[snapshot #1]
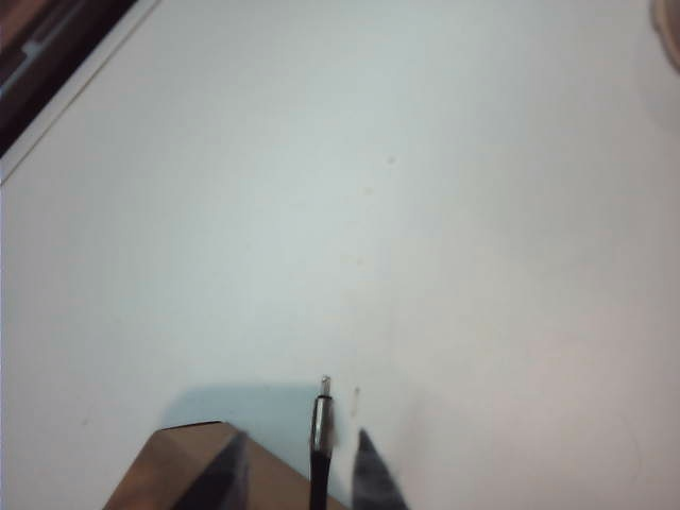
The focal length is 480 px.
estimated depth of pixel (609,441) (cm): 21.6
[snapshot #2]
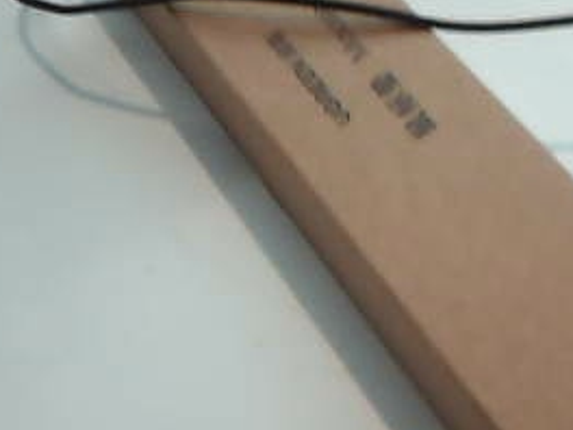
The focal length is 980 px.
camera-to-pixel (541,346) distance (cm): 25.8
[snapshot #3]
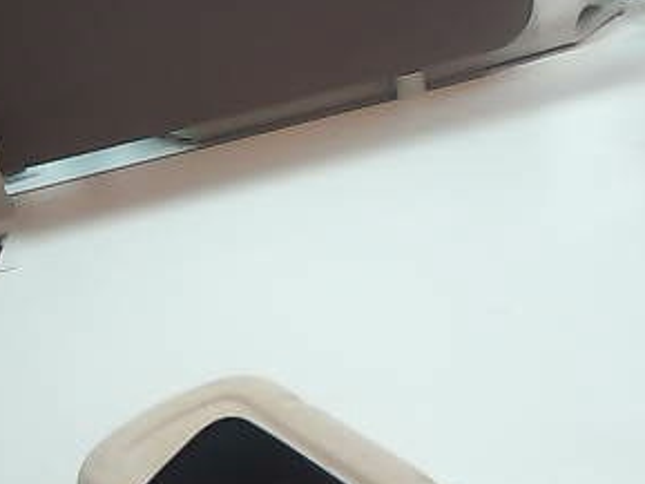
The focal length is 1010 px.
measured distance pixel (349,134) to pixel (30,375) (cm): 35.4
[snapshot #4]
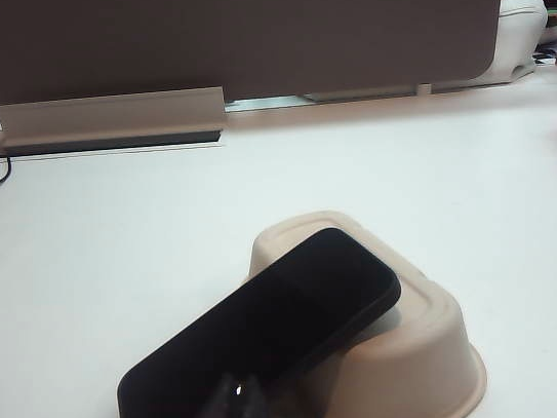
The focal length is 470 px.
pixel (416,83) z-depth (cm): 77.3
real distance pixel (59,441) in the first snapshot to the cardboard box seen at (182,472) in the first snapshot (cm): 12.0
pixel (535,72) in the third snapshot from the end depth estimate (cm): 38.6
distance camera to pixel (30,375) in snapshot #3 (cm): 52.5
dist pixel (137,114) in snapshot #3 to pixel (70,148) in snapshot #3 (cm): 5.9
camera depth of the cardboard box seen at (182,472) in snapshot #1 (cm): 17.1
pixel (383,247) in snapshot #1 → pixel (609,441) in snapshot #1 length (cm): 13.9
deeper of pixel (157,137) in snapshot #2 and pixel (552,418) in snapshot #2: pixel (157,137) in snapshot #2
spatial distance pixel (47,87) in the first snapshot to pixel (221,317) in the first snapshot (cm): 21.7
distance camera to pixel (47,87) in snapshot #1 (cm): 33.3
